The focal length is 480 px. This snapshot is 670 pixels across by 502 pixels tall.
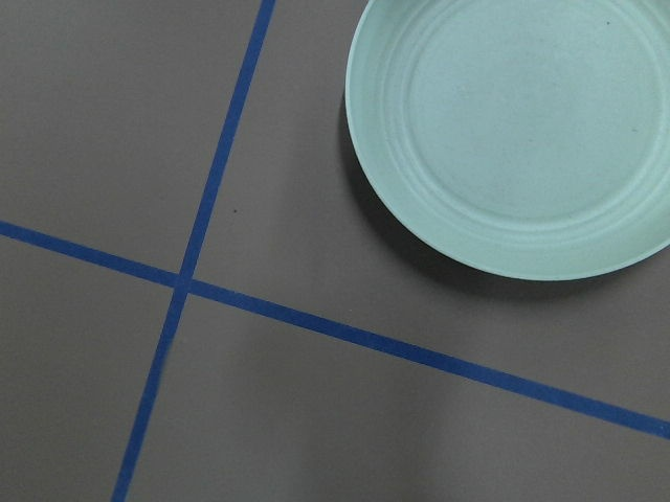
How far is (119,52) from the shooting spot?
0.349m

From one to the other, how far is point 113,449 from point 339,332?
0.176 m

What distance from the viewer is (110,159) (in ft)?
1.130

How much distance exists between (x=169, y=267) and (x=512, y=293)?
0.228m

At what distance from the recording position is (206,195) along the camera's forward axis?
33.4 cm

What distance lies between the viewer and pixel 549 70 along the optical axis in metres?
0.306

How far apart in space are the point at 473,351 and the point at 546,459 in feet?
0.253

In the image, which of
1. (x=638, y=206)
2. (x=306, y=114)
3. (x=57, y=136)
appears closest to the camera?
(x=638, y=206)

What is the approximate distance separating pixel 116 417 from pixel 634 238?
34.8cm

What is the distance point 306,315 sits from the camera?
1.046 ft

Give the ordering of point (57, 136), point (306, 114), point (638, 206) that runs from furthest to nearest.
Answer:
point (57, 136)
point (306, 114)
point (638, 206)

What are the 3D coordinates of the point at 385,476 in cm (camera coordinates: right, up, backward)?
(3.2, -14.4, -30.5)

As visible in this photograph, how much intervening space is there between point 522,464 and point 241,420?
18.0 centimetres

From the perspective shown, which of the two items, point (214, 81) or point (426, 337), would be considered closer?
point (426, 337)

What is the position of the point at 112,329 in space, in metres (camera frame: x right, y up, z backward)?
(-0.155, -0.056, -0.335)

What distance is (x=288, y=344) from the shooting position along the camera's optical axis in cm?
31.9

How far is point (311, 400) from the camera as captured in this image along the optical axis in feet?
1.032

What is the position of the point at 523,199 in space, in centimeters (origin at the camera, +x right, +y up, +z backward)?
(11.8, 3.1, -30.1)

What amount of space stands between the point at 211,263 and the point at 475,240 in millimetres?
174

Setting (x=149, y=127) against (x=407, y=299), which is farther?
(x=149, y=127)

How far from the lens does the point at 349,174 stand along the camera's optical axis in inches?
12.67

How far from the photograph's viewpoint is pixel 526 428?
0.972 feet

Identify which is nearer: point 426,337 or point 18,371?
point 426,337
